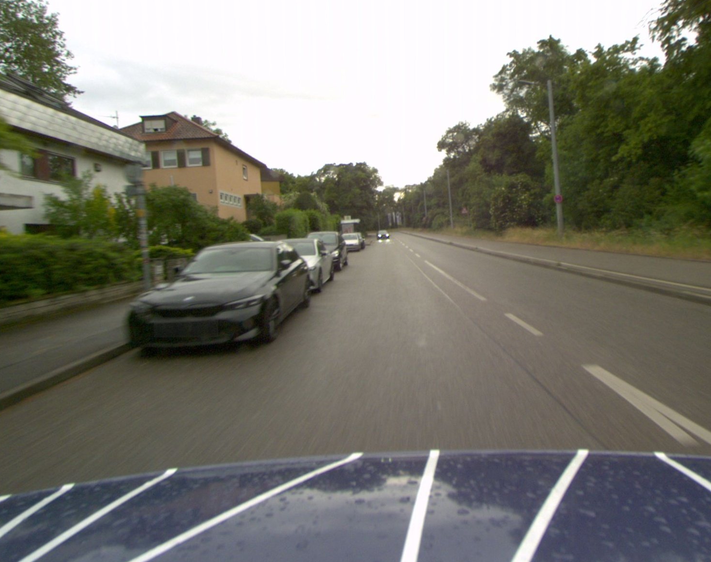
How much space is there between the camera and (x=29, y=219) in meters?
17.4

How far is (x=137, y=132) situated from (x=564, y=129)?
107 feet

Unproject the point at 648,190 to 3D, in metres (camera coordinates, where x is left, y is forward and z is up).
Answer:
(-13.03, 17.12, 3.94)

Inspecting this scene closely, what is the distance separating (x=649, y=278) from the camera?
958 cm

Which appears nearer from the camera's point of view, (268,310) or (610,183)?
(268,310)

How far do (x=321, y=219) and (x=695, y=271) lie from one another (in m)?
38.2

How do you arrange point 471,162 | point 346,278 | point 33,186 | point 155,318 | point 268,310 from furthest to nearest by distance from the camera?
point 471,162 > point 33,186 > point 346,278 > point 268,310 > point 155,318

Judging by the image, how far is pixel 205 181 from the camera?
110 ft

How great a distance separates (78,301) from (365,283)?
697 centimetres

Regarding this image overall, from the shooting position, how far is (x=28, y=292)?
371 inches

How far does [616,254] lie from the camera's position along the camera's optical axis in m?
14.6

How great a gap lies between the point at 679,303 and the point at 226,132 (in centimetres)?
5520

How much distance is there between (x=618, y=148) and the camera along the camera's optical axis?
64.0ft

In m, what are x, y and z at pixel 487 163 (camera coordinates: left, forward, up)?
(-14.74, 45.39, 12.91)

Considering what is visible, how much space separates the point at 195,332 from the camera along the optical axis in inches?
242

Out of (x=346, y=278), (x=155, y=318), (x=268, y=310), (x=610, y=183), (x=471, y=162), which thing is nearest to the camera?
(x=155, y=318)

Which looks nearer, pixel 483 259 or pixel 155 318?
pixel 155 318

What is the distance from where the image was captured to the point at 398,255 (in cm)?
2655

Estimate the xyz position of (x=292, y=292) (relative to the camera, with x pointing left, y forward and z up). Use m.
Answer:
(0.99, 8.03, -0.17)

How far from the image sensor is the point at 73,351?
7286 millimetres

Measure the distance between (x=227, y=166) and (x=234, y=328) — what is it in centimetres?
3196

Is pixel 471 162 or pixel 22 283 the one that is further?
pixel 471 162

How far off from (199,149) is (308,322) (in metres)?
28.6
